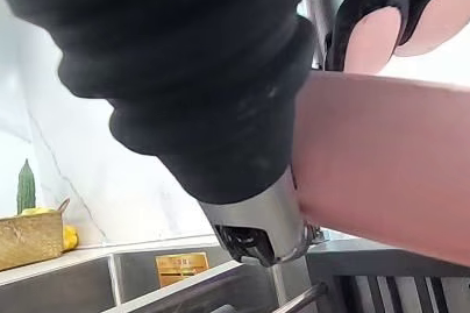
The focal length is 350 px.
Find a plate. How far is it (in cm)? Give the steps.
Position in the image: (434, 173)
Opposite edges: (425, 254), (450, 89)
Span in the image = sqrt((450 - 425)^2 + (254 - 89)^2) = 167 px
Real span: about 4.3 cm
Depth = focal length * real span / span in the image = 350 * 4.3 / 167 = 9.0 cm
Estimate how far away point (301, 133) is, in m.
0.094
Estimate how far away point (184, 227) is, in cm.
51.3
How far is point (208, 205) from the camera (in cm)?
9.0
